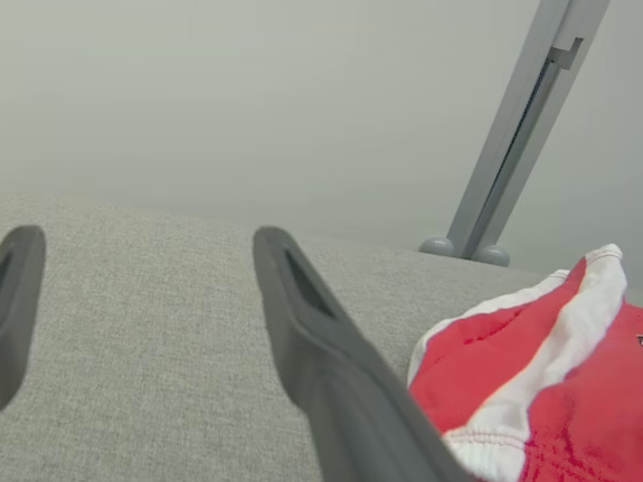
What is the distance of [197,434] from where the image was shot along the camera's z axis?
237 mm

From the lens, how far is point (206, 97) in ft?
2.147

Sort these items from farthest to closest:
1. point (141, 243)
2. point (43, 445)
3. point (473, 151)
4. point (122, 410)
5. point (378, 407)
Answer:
point (473, 151)
point (141, 243)
point (122, 410)
point (43, 445)
point (378, 407)

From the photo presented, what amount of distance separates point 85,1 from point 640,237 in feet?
2.436

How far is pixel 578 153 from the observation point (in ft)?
2.434

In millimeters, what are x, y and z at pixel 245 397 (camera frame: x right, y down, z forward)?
(-36, 74, 263)

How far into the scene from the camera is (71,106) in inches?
25.20

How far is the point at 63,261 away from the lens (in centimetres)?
32.2

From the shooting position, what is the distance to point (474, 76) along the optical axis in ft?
2.219

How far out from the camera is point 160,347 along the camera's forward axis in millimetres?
276

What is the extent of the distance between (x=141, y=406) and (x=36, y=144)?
55.0cm

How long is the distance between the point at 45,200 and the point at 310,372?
1.245ft

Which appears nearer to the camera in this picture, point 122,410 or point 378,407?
point 378,407

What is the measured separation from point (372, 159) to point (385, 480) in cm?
66.4

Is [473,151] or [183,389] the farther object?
[473,151]

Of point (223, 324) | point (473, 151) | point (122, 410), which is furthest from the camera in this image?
point (473, 151)

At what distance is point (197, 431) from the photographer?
0.783ft

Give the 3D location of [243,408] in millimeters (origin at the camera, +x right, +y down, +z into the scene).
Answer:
(-36, 77, 257)

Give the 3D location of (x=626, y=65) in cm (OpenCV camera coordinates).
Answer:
(32.5, -19.4, 69.0)

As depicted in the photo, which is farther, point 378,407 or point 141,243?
point 141,243

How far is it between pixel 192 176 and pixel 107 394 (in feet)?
1.628

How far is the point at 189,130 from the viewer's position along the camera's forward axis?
2.209ft

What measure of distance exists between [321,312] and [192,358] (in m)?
0.203
